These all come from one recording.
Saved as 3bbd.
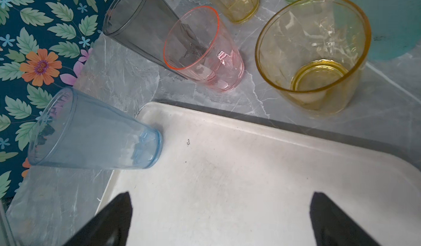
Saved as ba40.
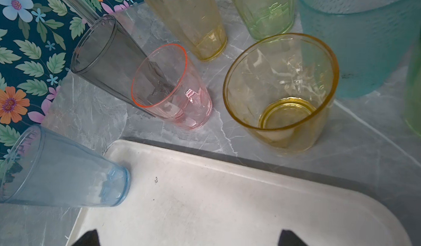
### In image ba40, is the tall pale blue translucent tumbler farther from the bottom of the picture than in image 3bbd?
no

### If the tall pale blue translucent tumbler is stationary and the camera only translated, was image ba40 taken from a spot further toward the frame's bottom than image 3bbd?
no

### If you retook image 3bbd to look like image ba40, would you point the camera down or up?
up

